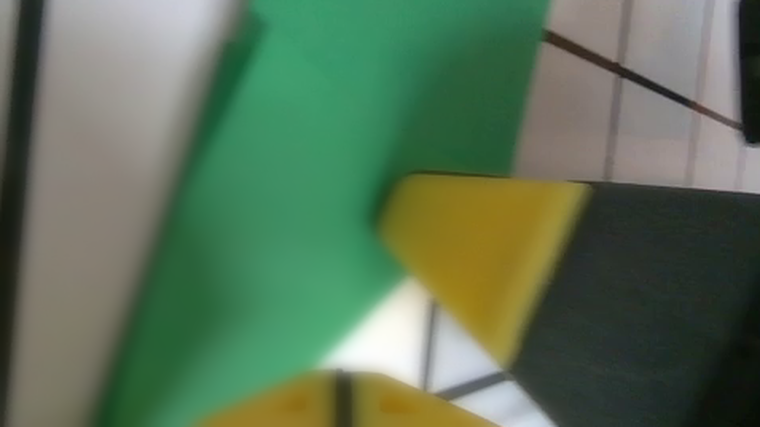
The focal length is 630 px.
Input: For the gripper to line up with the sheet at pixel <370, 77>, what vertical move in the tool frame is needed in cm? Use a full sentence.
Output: In the end effector frame, the vertical misalignment between the approach axis and the sheet at pixel <370, 77> is 3.3 cm up.
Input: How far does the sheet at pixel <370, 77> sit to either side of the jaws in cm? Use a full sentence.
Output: The left/right displacement of the sheet at pixel <370, 77> relative to the tool tip is 0.5 cm right.
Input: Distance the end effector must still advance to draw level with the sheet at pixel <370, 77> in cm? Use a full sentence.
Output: Depth-wise, along the approach, the sheet at pixel <370, 77> lies in front of the fingers by 5.4 cm.
